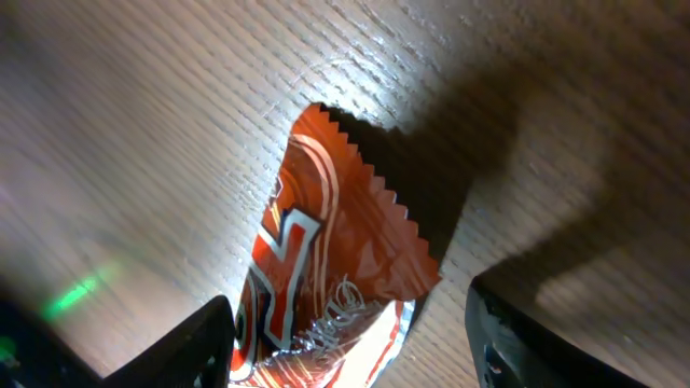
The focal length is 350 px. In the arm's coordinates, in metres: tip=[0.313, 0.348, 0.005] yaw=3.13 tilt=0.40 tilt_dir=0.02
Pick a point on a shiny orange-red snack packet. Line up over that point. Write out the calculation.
Shiny orange-red snack packet: at (343, 264)
Spot straight below the gripper: (340, 320)
Offset right in the image ~ 0.006 m
Offset up in the image ~ 0.027 m
Image right, in the arm's axes = (cos(yaw), sin(yaw)) = (cos(3.13), sin(3.13)) = (-1.000, 0.012)
Image up, in the arm's axes = (-sin(yaw), cos(yaw)) = (-0.012, -1.000)
Move = offset right * image right + offset up * image up = 0.006 * (-1.000, 0.012) + 0.027 * (-0.012, -1.000) = (-0.006, -0.027) m
New position = tip + move = (0.313, 0.348) + (-0.006, -0.027) = (0.307, 0.321) m
Distance to move = sqrt((-0.006)**2 + (-0.027)**2) = 0.028 m
Lined up to begin with (within 0.02 m)? 0.028 >= 0.02, so no
